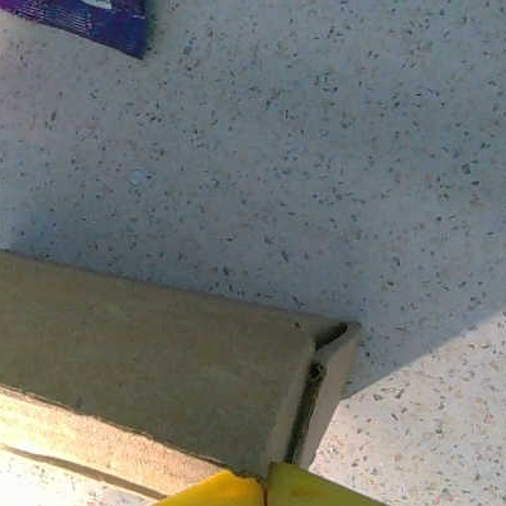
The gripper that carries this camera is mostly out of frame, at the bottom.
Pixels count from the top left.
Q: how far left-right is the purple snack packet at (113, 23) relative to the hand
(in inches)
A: left 3.1 in
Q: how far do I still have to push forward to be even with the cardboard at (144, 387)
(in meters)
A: roughly 0.015 m
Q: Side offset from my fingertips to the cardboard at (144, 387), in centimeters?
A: left 2.5 cm
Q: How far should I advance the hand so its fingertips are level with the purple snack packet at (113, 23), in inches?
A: roughly 9.1 in
